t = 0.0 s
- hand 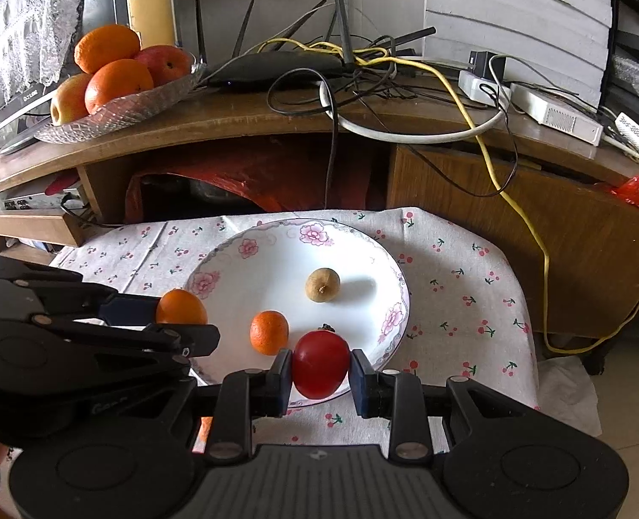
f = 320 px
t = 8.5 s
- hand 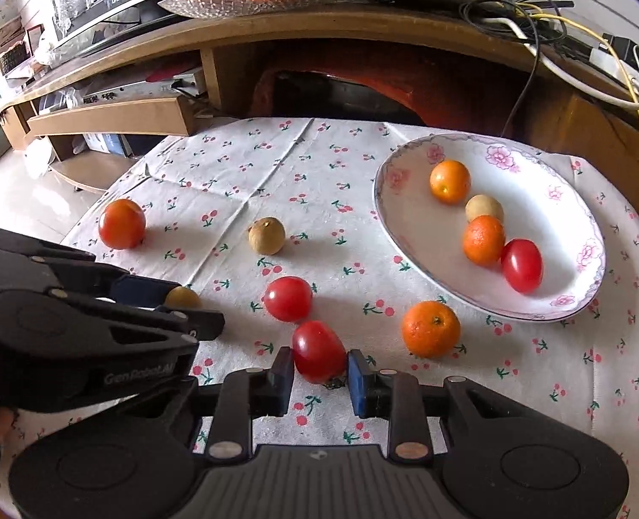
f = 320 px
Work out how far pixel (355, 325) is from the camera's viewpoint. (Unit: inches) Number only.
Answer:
7.3
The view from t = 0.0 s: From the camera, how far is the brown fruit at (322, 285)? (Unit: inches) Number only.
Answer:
9.8
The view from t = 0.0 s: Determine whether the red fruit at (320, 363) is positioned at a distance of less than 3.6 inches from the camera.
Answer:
No.
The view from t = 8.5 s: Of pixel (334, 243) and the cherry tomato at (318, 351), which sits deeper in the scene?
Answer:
pixel (334, 243)
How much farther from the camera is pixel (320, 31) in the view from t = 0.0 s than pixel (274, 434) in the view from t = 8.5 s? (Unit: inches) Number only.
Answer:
13.4
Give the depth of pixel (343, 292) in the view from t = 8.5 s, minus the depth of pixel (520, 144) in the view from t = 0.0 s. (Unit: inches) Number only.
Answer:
-2.0
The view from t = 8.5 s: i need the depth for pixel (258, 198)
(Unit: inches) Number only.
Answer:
10.2
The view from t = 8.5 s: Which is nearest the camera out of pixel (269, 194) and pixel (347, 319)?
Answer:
pixel (347, 319)
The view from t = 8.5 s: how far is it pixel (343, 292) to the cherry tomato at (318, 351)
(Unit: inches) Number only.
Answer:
2.8
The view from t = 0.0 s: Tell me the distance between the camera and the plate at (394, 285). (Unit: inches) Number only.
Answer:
9.6
